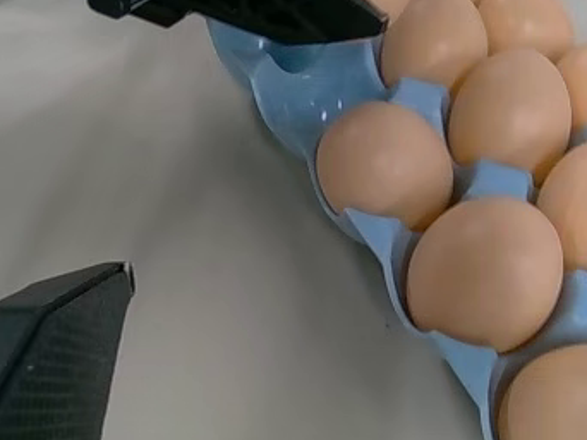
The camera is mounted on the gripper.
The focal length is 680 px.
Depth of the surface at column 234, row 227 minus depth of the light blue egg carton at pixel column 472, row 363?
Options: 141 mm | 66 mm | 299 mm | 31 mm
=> 66 mm
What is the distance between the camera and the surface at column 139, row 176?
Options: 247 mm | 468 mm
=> 247 mm
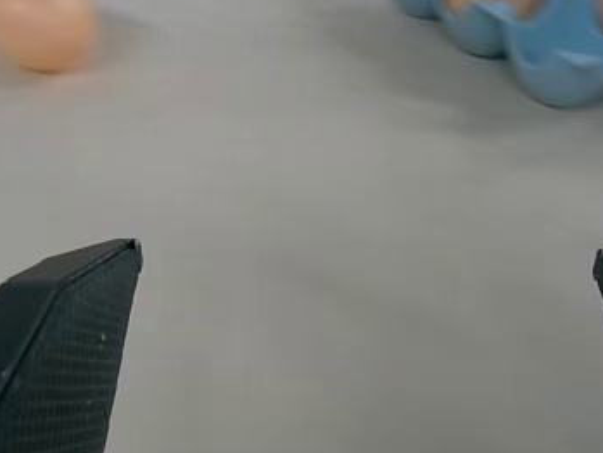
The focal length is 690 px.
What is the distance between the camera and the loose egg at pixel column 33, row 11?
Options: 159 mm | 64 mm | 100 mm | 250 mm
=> 250 mm
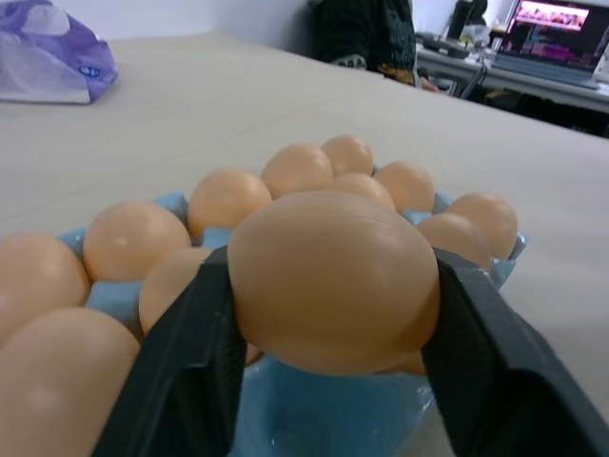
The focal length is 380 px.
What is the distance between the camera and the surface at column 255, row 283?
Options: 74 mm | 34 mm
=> 74 mm
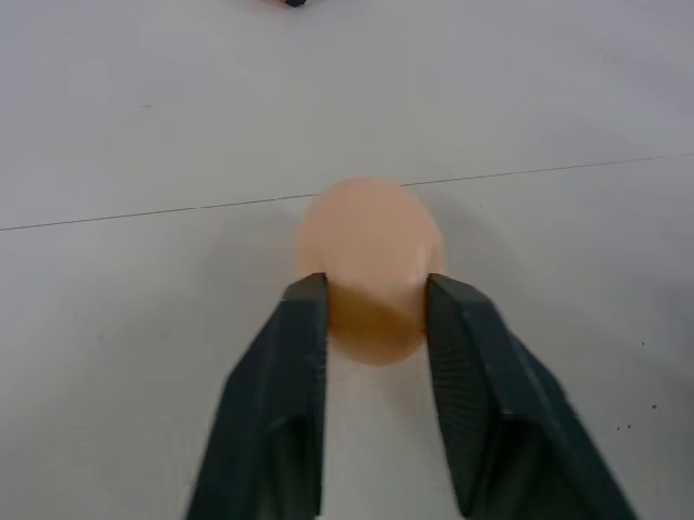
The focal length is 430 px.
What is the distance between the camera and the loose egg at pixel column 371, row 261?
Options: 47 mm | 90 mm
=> 90 mm
